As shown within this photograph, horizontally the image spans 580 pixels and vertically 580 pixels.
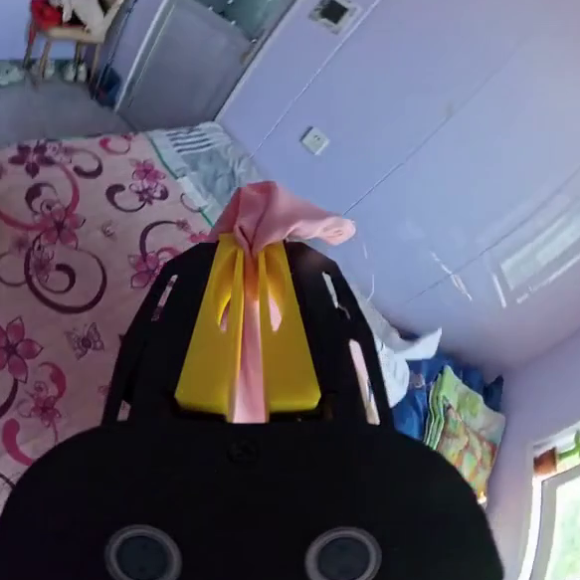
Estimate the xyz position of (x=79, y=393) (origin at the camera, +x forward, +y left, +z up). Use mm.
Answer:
(529, 481, -271)

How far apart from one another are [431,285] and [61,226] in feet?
5.430

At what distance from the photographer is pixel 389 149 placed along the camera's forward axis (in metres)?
1.196

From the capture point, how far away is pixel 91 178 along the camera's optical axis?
0.758 meters

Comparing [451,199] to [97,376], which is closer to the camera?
[97,376]

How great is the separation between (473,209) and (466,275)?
34.1 cm

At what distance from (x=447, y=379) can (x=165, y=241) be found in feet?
4.559

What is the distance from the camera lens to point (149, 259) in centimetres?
81.6

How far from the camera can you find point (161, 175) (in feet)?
3.256

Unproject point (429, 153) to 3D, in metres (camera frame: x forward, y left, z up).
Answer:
(1.128, -0.673, 0.597)

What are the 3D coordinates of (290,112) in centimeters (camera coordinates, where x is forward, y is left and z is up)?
(128.6, -2.9, 92.5)

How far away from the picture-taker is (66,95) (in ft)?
4.921

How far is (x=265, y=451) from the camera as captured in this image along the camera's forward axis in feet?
0.168

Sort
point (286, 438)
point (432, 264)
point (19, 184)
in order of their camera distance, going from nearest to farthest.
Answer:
point (286, 438)
point (19, 184)
point (432, 264)

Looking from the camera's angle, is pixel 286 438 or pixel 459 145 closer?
pixel 286 438

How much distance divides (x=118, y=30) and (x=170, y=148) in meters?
1.488

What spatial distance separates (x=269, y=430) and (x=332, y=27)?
158.3 centimetres

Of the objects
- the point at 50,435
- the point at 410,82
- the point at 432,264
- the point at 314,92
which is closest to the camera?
the point at 50,435

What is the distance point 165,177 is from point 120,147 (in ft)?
0.768

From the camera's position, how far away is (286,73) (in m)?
1.178

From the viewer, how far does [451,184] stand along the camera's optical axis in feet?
3.786

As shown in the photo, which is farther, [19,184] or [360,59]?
[360,59]

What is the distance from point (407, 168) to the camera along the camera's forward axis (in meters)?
1.207
